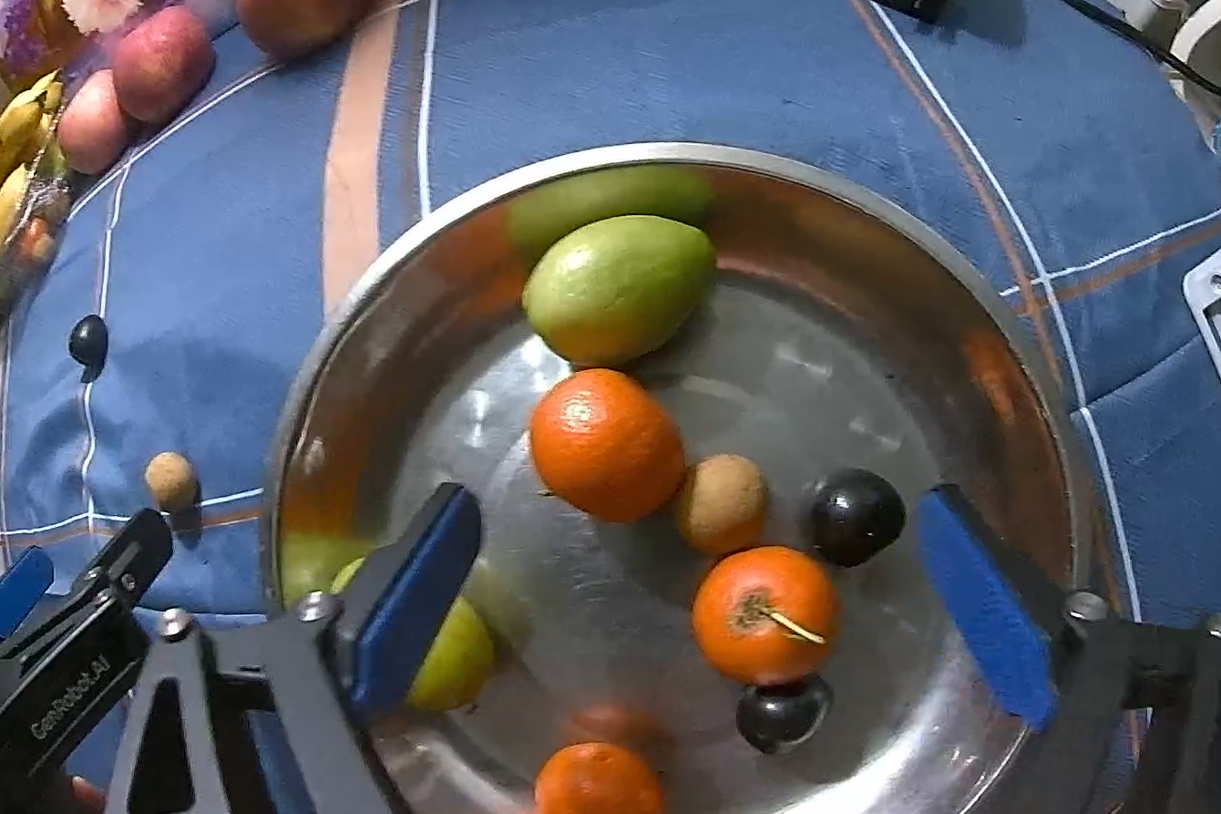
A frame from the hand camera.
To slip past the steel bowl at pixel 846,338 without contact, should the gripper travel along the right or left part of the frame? left
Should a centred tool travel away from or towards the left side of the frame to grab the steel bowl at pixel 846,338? away from
